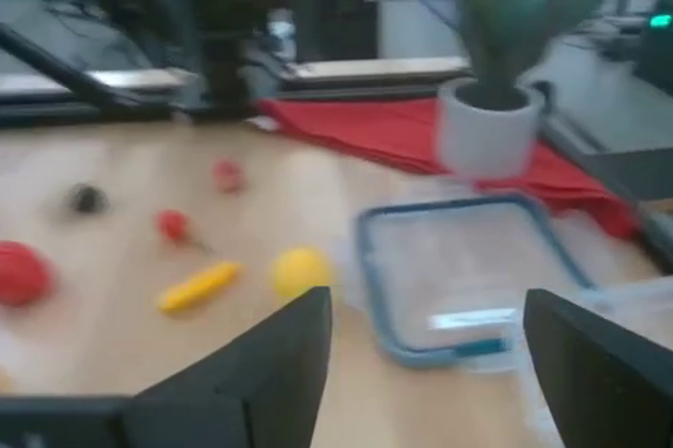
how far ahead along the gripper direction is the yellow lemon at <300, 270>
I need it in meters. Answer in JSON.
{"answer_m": 0.183}
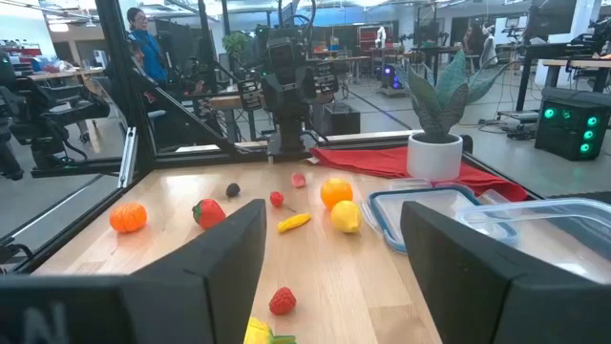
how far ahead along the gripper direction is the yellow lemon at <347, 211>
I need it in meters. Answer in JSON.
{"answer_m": 0.291}
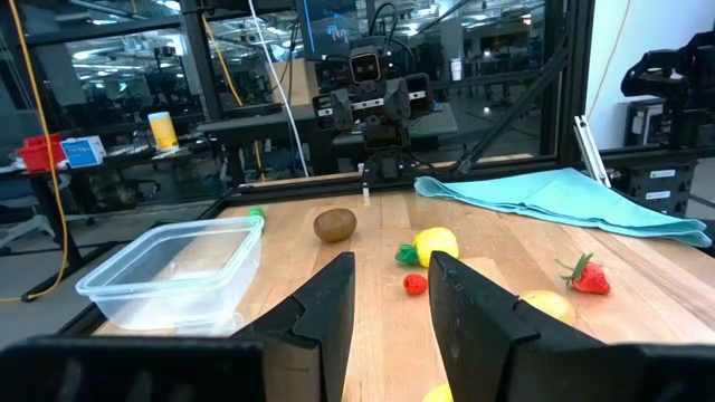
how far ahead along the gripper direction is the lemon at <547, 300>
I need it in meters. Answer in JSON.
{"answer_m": 0.168}
